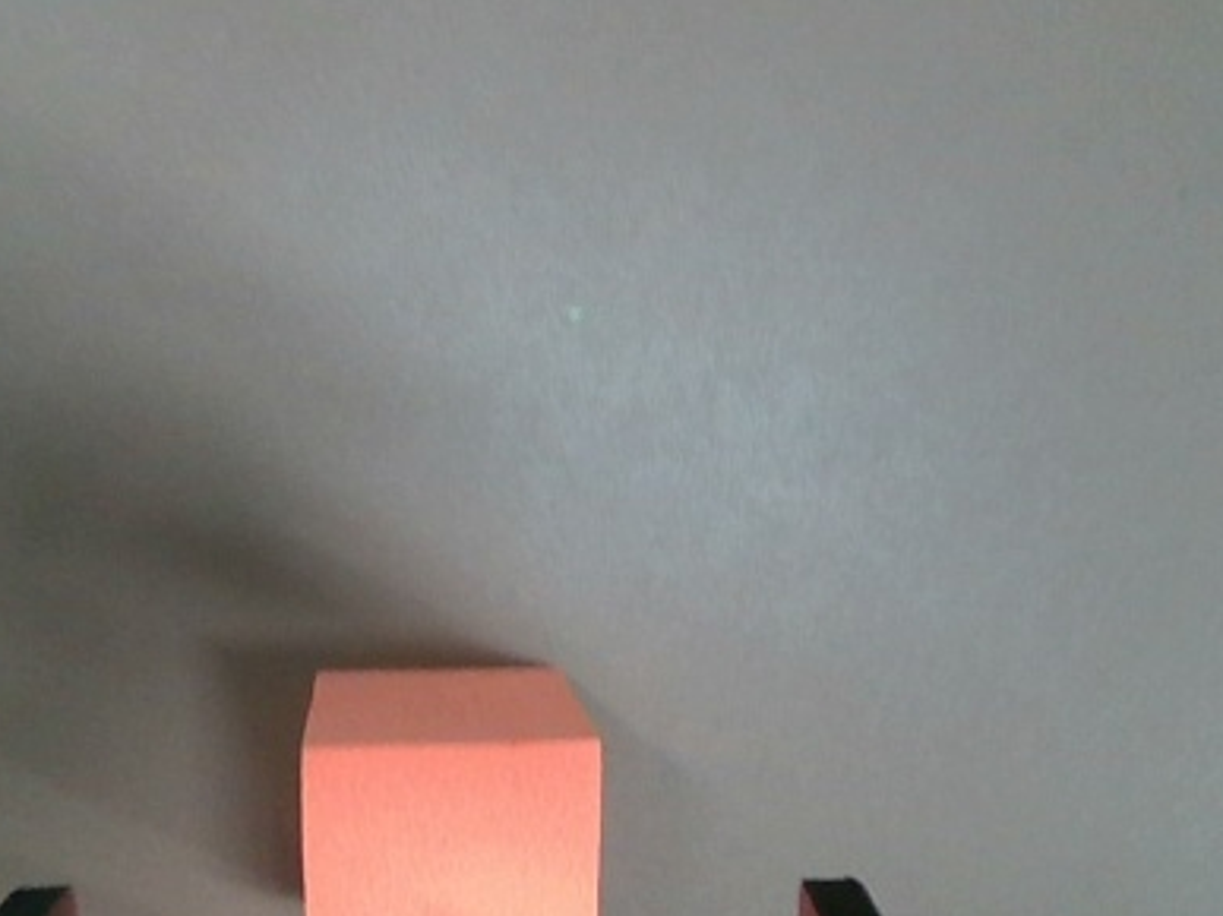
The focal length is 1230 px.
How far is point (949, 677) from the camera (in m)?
0.311
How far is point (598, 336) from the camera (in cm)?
29.4
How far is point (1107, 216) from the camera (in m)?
0.305
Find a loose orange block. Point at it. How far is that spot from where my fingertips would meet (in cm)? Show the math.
Where the fingertips would meet: at (441, 898), depth ≈ 16.4 cm
Loose orange block: at (447, 851), depth ≈ 24.6 cm
Forward = object depth − fingertip depth = 24.6 − 16.4 = 8.2 cm
Right of the fingertips ≈ -0.4 cm
Down from the fingertips ≈ 2.0 cm
Straight-line distance = √(forward² + right² + down²) = √(8.2² + (-0.4)² + 2.0²) = 8.4 cm
